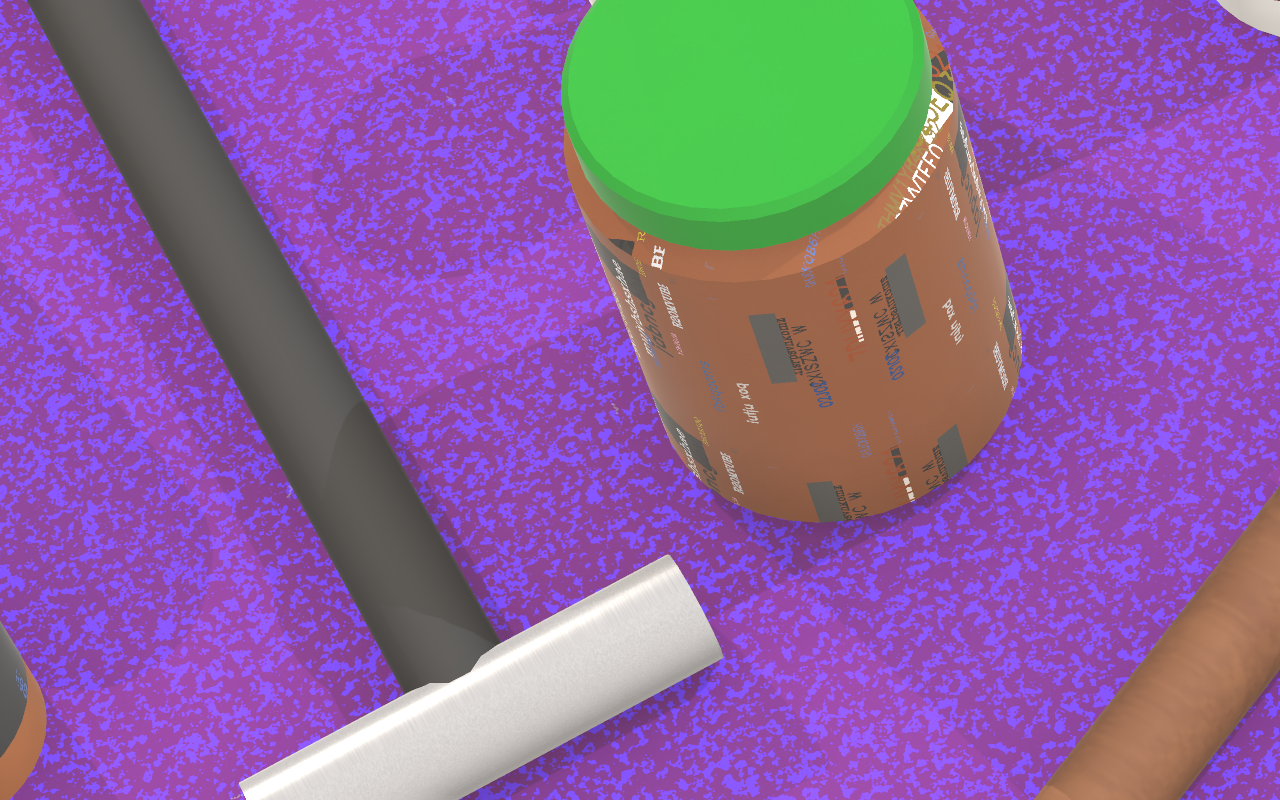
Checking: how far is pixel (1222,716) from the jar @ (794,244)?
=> 14.1 centimetres
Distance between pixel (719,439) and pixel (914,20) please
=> 11.6 centimetres
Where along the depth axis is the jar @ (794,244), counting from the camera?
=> 115.0 centimetres
